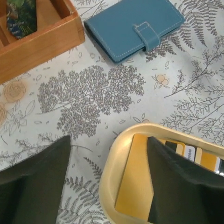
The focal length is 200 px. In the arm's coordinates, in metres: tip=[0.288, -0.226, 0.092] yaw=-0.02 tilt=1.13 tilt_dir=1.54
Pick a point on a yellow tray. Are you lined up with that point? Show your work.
Yellow tray: at (109, 177)
Spot straight below the gripper: (109, 149)
Error right in the image: about 0.001 m
Error up in the image: about -0.031 m
Image right, in the arm's axes = (cos(yaw), sin(yaw)) = (cos(-0.02), sin(-0.02)) = (1.000, -0.020)
Image up, in the arm's axes = (-sin(yaw), cos(yaw)) = (0.020, 1.000)
Move = error right * image right + error up * image up = 0.001 * (1.000, -0.020) + (-0.031) * (0.020, 1.000) = (0.000, -0.031) m
New position = tip + move = (0.288, -0.226) + (0.000, -0.031) = (0.288, -0.257) m
Length of the move = sqrt(0.000^2 + (-0.031)^2) = 0.031 m
Lined up (within 0.02 m)? 0.031 >= 0.02, so no
